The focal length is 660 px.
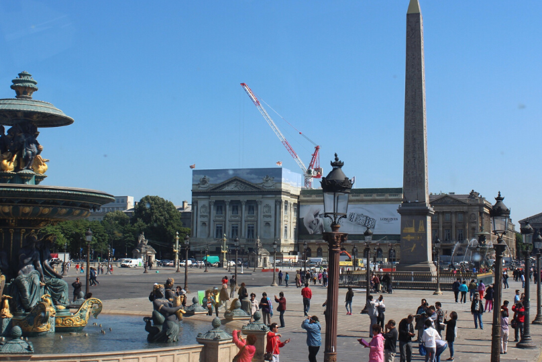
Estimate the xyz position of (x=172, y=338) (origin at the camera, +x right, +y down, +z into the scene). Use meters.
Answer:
(-2.04, 3.23, 13.76)

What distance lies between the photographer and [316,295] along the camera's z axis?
133ft

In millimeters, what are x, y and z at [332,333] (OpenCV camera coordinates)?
(761, 1882, 8202)

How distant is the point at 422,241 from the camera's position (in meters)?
43.3

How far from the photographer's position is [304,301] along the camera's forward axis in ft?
86.8

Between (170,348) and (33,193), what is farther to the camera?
(33,193)

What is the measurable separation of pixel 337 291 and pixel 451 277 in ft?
131

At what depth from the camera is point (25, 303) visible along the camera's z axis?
1478cm

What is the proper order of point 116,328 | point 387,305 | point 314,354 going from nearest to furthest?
point 314,354
point 116,328
point 387,305

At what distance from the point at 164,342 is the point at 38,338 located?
2.77 meters

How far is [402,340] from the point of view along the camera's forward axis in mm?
15345

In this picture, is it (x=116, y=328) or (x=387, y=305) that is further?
(x=387, y=305)

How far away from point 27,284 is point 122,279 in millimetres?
46560

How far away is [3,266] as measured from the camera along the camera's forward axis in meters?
15.1

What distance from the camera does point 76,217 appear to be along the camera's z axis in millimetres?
15903

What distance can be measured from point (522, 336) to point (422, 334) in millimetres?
5651

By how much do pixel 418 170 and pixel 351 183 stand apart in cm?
3326

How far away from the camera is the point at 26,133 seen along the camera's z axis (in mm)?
16187

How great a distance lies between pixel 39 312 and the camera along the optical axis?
14467 millimetres

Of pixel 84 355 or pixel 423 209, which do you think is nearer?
pixel 84 355

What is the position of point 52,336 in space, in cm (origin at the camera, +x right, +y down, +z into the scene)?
(-479, 341, 1473)

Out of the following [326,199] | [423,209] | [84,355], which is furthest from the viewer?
[423,209]

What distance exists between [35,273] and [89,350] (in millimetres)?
3213
